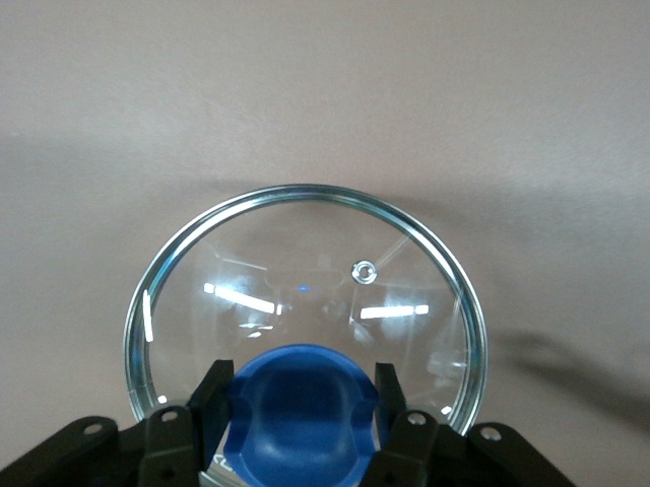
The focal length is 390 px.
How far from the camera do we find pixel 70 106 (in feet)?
0.82

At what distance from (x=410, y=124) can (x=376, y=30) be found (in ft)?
0.19

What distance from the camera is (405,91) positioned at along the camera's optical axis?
243mm

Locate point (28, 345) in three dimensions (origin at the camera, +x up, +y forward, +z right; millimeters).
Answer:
(-70, 281, -216)

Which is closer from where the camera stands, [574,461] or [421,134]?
[421,134]

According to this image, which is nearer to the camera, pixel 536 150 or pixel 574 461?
pixel 536 150

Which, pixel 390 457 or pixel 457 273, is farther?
pixel 457 273

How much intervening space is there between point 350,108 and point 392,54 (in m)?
0.04

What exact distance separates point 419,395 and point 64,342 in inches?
10.00

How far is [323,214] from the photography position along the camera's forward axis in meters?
0.25

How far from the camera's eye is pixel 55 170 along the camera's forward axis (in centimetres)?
25.7

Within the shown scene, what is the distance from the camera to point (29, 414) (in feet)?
0.96

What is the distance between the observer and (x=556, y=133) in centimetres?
24.6

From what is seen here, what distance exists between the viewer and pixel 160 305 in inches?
10.45

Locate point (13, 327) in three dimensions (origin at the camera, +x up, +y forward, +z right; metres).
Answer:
(-0.057, 0.279, -0.225)

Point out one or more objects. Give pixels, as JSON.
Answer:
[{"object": "glass lid", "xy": [305, 304]}]

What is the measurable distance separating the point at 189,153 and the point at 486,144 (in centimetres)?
19.0

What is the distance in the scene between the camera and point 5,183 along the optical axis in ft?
0.85
